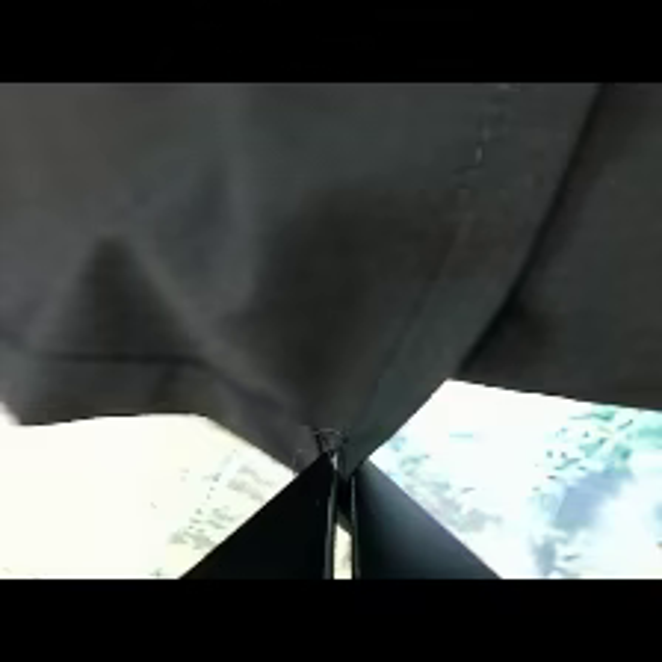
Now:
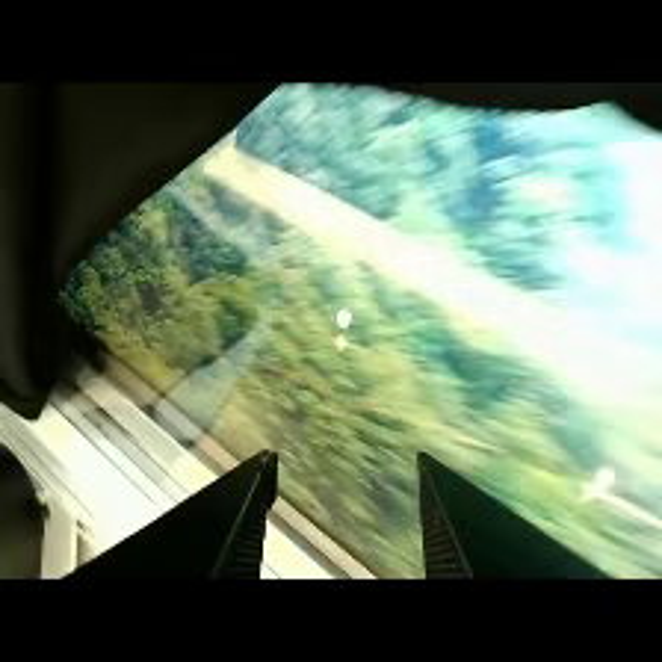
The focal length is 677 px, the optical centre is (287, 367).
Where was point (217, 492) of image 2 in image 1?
on the gripper
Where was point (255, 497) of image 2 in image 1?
on the gripper
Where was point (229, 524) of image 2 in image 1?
on the gripper
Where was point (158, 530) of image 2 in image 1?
on the gripper
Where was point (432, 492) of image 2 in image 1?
on the gripper
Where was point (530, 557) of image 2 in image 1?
on the gripper
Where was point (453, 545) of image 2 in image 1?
on the gripper
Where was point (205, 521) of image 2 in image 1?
on the gripper
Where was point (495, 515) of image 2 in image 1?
on the gripper
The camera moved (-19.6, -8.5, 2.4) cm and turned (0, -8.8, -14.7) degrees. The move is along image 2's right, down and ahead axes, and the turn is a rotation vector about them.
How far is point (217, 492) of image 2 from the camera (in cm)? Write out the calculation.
Match in image 1: it moves with the camera, so can't triangulate
Estimated depth ≈ 13.8 cm
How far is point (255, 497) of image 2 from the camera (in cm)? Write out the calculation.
Match in image 1: it moves with the camera, so can't triangulate
Estimated depth ≈ 14.2 cm
